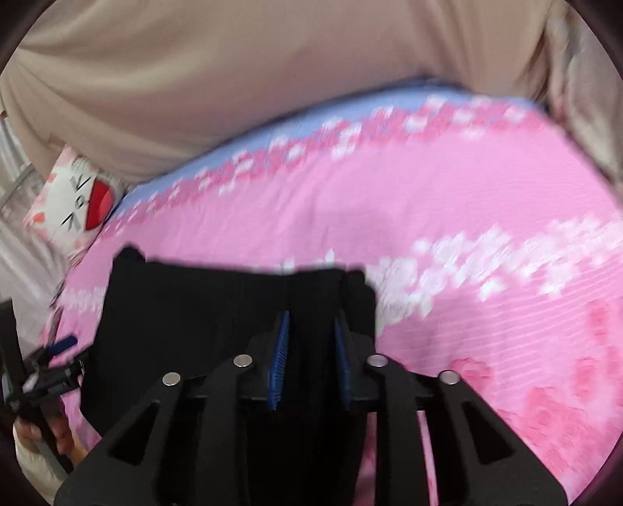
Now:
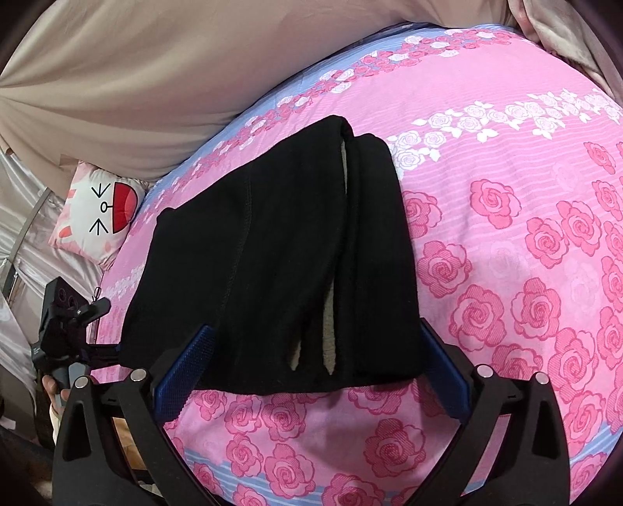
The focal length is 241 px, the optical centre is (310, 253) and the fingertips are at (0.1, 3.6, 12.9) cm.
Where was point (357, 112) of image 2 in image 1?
[355, 195]
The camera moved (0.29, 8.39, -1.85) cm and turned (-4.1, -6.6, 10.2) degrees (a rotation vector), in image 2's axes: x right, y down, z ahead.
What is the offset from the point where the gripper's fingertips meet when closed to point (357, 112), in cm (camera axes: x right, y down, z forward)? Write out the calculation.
Match in image 1: (355, 195)
Lens distortion: too large to triangulate
Estimated depth ≈ 24.2 cm
Right of the camera ≈ 5.5 cm
Down from the camera ≈ -16.4 cm
Offset = (right, down, depth) - fingertips = (5.5, -16.4, 24.2) - (0.1, 3.6, 12.9) = (5.4, -20.0, 11.3) cm
Would the fingertips close on that exact spot? no
